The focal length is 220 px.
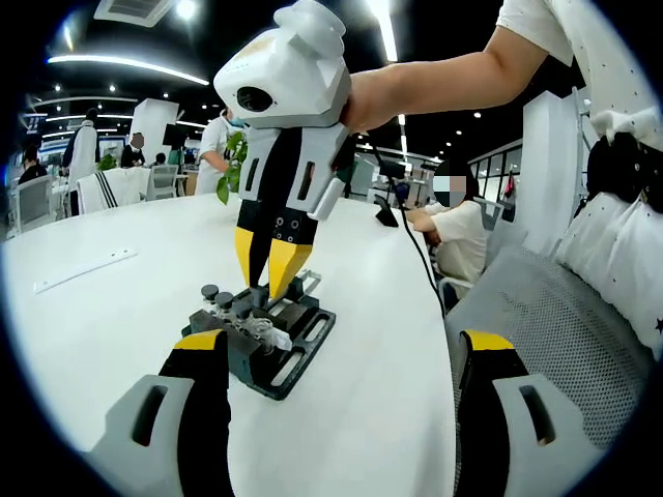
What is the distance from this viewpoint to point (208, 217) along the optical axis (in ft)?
2.19

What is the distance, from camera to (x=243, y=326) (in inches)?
6.73

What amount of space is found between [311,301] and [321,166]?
0.19 m

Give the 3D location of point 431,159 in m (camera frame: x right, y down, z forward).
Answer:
(2.667, -2.359, 5.627)

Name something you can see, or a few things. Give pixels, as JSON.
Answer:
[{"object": "mesh chair seat", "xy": [549, 312]}]

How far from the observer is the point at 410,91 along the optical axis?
0.16 meters

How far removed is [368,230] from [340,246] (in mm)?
298

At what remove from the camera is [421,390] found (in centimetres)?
17.4

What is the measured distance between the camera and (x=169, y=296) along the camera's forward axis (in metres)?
0.24

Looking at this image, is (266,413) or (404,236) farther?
(404,236)

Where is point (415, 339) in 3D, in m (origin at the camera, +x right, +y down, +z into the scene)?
(0.103, 0.131, 0.260)

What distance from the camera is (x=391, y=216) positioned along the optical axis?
102.6cm

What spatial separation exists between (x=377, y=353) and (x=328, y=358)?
58mm

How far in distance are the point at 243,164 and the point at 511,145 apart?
5.25m

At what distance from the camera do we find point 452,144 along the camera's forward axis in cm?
537.2

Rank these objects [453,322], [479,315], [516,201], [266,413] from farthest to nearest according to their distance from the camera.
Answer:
[516,201], [453,322], [479,315], [266,413]

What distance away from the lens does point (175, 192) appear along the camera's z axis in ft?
8.53

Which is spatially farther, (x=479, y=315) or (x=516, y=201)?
(x=516, y=201)
